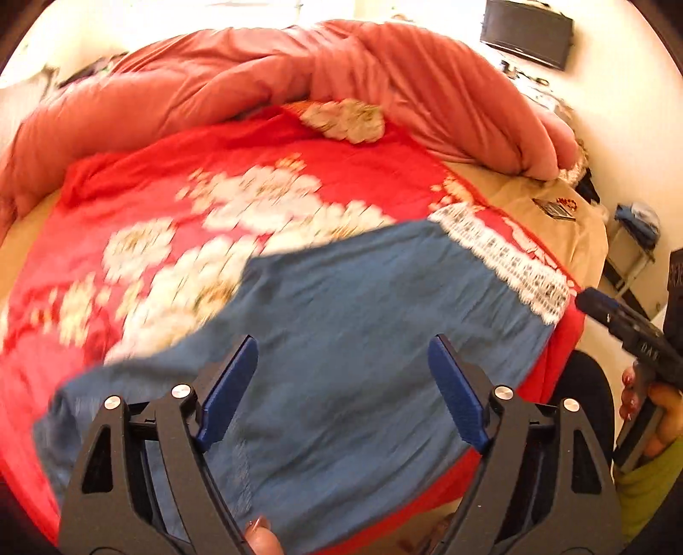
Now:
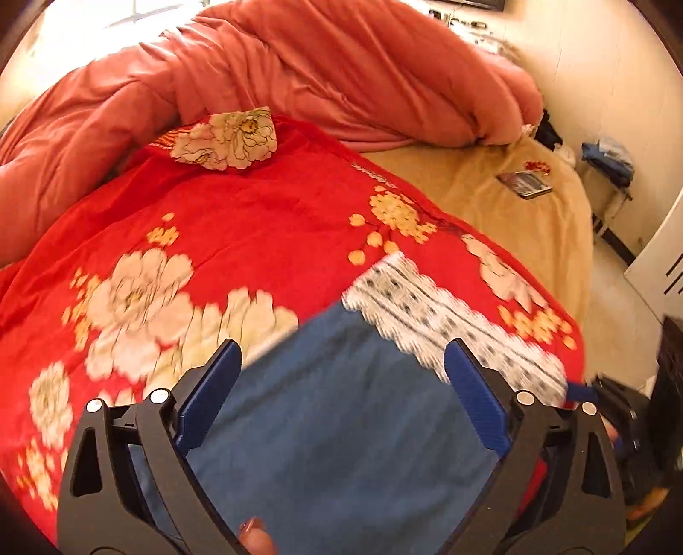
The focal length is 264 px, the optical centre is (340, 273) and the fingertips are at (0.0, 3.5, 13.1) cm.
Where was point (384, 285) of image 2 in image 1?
[454, 216]
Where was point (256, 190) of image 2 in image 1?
[366, 157]
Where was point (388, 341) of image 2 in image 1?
[453, 241]
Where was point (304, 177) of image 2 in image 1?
[401, 158]
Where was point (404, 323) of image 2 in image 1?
[464, 236]
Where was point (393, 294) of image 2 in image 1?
[458, 221]
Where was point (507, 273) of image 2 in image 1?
[530, 241]
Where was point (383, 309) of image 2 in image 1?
[451, 227]
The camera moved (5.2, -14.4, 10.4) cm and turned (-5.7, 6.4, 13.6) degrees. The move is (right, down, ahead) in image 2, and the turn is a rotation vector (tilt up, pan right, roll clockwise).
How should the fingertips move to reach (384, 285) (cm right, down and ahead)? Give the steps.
Same point in image 1: (454, 216)
Lens distortion: too large to triangulate
Depth by eye ≈ 21.2 cm
Right of the camera = (x - centre x) * depth / focal length = (384 - 340) * 21.2 / 264 = 3.5 cm
Down from the camera = (y - centre y) * depth / focal length = (285 - 273) * 21.2 / 264 = 1.0 cm
Offset = (right, down, depth) - fingertips = (3.5, 1.0, 21.2) - (0.0, 3.5, 13.1) = (3.5, -2.5, 8.1) cm
Between the fingers? no
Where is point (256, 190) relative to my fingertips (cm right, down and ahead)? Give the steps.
Same point in image 1: (366, 157)
Lens distortion: too large to triangulate
Depth by eye ≈ 31.1 cm
Right of the camera ≈ -10.7 cm
Down from the camera ≈ -10.5 cm
Offset = (right, down, depth) - fingertips = (-10.7, -10.5, 31.1) - (0.0, 3.5, 13.1) = (-10.7, -14.0, 18.0) cm
Between the fingers? no
